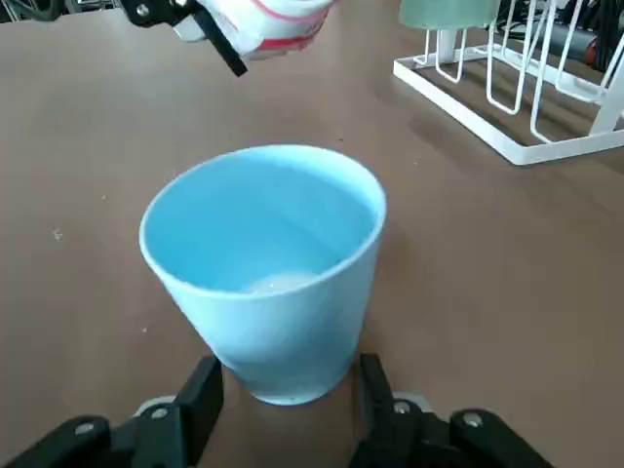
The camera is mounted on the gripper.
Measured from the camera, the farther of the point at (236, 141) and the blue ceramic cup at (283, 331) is the point at (236, 141).
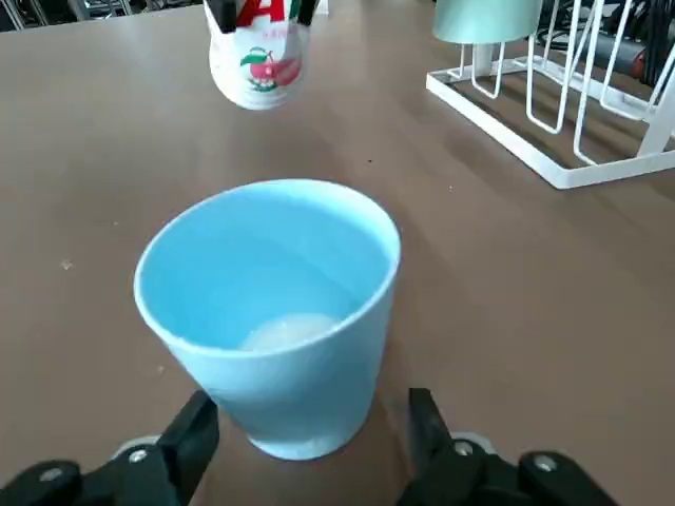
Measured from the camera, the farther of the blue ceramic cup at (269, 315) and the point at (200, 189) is the point at (200, 189).
